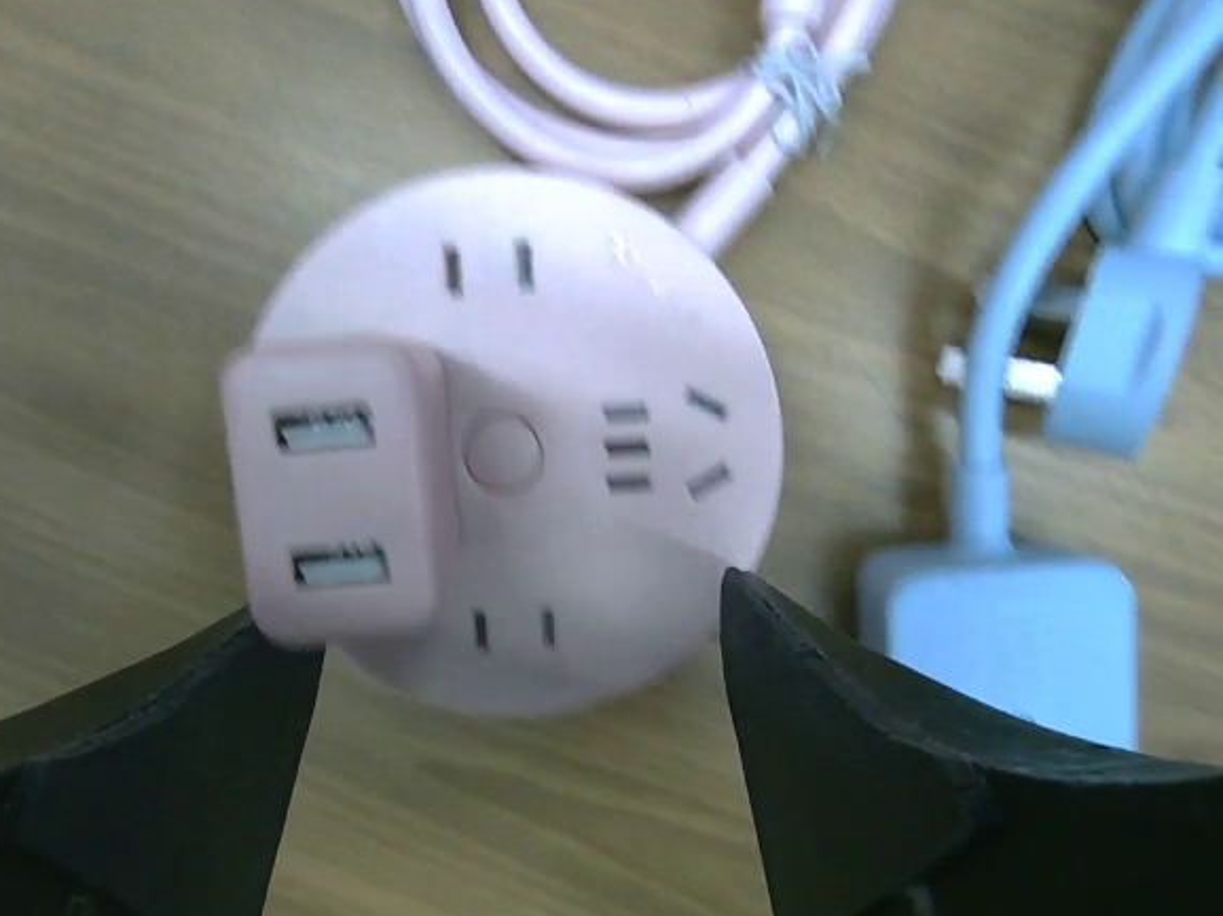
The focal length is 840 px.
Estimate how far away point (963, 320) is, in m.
0.17
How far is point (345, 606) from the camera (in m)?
0.11
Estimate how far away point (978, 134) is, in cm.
16.4
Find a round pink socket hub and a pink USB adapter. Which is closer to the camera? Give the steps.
Round pink socket hub: at (523, 443), depth ≈ 14.9 cm
Pink USB adapter: at (333, 493), depth ≈ 10.6 cm
Comparison: 10.6 < 14.9
Closer to the camera: pink USB adapter
